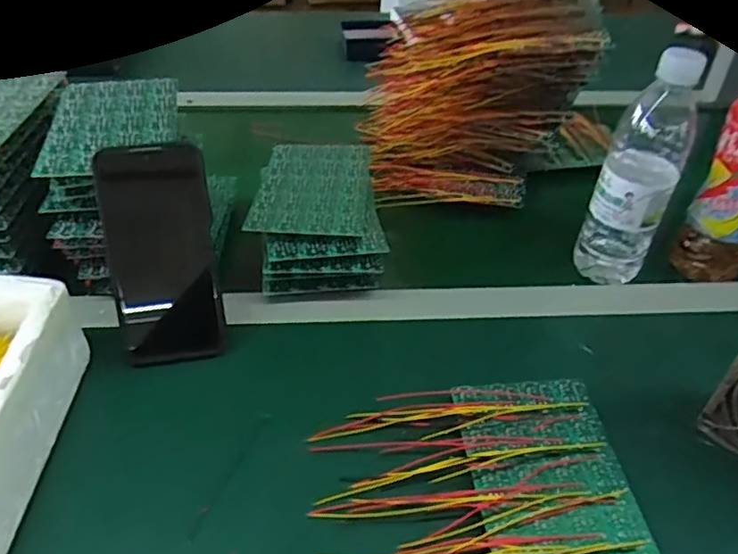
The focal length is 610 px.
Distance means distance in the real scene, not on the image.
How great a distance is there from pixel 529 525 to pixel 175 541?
225 mm

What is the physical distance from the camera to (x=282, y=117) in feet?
2.783

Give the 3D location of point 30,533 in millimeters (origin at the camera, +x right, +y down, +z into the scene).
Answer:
(-215, 163, 384)

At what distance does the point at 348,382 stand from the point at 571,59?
1.211ft

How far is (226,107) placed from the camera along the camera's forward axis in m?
0.863

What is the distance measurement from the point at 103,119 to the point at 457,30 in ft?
1.155

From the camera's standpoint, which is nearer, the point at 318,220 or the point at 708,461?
the point at 708,461

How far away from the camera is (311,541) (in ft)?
1.266

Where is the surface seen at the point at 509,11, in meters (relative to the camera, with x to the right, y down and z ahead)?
(0.145, -0.274, 0.642)

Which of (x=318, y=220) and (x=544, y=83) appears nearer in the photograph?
(x=318, y=220)

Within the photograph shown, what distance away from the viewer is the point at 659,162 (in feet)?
1.840

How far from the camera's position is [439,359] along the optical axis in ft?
1.748

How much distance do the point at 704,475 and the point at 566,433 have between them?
11.7 centimetres

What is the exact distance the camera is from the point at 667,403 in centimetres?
48.0

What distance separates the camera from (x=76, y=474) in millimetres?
417

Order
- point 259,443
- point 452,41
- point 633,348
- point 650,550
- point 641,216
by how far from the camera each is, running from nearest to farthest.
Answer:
point 650,550
point 259,443
point 633,348
point 641,216
point 452,41

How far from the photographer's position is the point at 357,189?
1.921ft

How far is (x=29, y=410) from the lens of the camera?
0.394 m

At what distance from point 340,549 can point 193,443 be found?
13.2cm

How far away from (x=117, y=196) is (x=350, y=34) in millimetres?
670

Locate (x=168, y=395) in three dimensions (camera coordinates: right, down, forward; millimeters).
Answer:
(-153, 91, 465)

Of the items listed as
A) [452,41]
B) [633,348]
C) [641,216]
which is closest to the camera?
[633,348]
